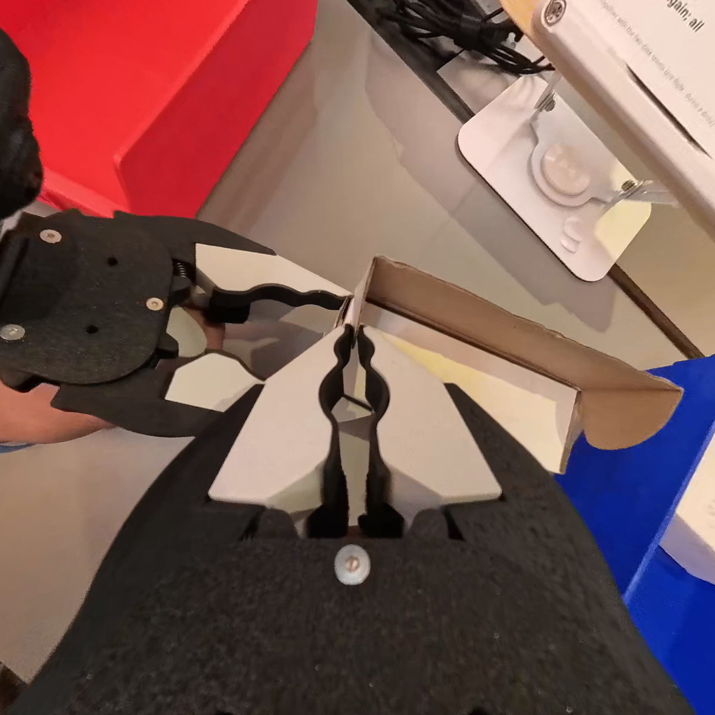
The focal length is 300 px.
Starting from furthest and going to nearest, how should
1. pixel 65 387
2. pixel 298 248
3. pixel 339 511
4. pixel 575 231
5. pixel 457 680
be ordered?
1. pixel 575 231
2. pixel 298 248
3. pixel 339 511
4. pixel 65 387
5. pixel 457 680

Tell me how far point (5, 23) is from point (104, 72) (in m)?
0.067

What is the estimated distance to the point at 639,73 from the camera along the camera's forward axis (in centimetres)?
19.2

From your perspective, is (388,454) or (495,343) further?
(495,343)

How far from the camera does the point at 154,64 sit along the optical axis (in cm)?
26.4

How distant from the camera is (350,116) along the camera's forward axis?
0.302 meters

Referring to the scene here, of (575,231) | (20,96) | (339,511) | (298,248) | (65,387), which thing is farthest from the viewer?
(575,231)

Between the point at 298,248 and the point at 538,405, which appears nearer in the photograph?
the point at 538,405

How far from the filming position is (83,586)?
0.203m

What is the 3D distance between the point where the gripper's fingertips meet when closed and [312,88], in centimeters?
29.4

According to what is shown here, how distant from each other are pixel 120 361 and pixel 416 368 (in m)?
0.111

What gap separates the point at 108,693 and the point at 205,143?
27.4 cm

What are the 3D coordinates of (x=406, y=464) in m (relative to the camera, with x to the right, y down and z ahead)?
(0.012, 0.025, 0.070)

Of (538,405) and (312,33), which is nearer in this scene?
(538,405)

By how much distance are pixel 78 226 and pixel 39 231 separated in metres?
0.012

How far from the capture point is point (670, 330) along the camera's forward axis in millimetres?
348

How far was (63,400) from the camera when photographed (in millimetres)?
107

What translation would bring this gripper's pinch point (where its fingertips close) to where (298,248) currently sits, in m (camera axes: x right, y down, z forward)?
(-0.052, -0.083, 0.119)

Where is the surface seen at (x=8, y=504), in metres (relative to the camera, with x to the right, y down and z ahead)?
(-0.235, 0.098, 0.201)

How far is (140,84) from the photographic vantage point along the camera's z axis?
25.9cm

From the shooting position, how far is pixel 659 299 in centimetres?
35.2

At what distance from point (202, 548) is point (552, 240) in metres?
0.398

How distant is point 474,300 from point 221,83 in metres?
0.216

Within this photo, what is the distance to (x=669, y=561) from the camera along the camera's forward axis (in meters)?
0.296

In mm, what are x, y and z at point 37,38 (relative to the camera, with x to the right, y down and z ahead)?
(-263, -262, 246)

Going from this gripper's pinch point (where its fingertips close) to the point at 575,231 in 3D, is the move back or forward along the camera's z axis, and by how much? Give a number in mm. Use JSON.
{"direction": "forward", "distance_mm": 182}

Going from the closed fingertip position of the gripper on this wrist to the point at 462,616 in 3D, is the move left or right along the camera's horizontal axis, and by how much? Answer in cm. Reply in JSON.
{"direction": "right", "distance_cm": 1.6}
